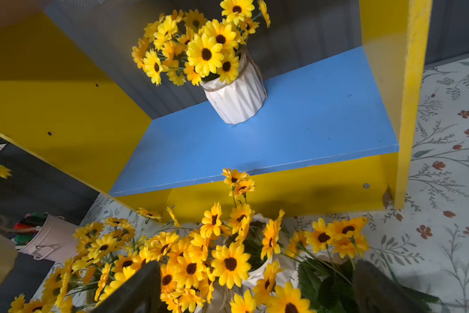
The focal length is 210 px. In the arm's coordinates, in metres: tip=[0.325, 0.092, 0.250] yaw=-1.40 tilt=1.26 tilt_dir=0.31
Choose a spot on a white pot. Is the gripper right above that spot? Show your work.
White pot: pixel (238, 100)
Going straight down, the gripper lands at: (310, 310)
Error right in the image: about -0.064 m
Error up in the image: about 0.251 m
Image right, in the arm's axes = (cos(yaw), sin(yaw)) = (cos(-1.40), sin(-1.40)) = (0.170, -0.985)
Image up, in the arm's axes = (-sin(yaw), cos(yaw)) = (0.985, 0.170)
Move = error right * image right + error up * image up = -0.064 * (0.170, -0.985) + 0.251 * (0.985, 0.170) = (0.236, 0.106) m
New position = tip + move = (0.325, 0.092) + (0.236, 0.106) = (0.561, 0.198) m
Length of the move = sqrt(0.236^2 + 0.106^2) = 0.259 m
Lined up (within 0.02 m)? 0.259 >= 0.02, so no
